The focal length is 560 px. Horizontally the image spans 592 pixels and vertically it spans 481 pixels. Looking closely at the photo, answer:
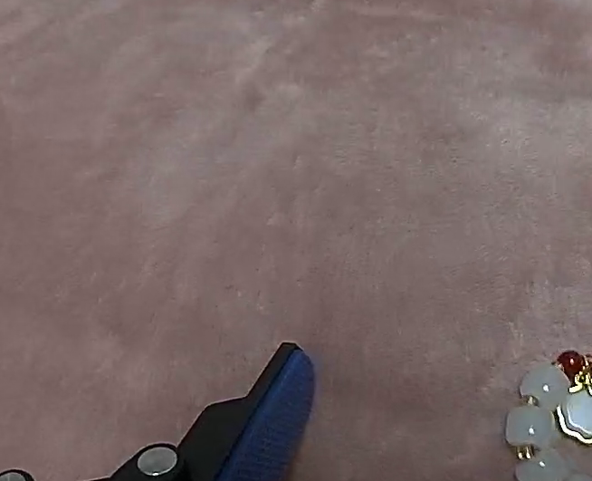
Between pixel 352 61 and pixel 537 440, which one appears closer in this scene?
pixel 537 440

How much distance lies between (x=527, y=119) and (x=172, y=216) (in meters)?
0.10

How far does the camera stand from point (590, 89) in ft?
0.45

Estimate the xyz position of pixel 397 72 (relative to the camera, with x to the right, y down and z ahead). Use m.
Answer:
(0.028, -0.048, 0.151)

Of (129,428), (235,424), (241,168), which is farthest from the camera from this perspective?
(241,168)

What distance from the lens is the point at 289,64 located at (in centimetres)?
15.8

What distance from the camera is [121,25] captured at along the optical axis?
0.18 meters

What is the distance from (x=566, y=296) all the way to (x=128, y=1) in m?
0.18

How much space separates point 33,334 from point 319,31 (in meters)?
0.12

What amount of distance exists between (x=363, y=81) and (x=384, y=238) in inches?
2.00

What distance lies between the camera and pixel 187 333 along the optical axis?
0.398 feet

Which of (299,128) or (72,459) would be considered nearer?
(72,459)

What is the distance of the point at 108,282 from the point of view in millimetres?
131

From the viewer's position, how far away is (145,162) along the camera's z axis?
0.482 ft

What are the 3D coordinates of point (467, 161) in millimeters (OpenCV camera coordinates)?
(42, -20, 132)

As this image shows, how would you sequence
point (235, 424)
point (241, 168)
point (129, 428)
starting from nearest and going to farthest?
point (235, 424) < point (129, 428) < point (241, 168)

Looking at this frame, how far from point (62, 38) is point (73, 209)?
7.9 cm

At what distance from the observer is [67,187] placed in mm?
147

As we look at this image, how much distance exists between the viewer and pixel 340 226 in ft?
0.42

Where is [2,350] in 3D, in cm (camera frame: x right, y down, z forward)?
(-7.7, 2.7, 12.5)

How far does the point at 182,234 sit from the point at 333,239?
0.04 metres

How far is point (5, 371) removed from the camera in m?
0.12
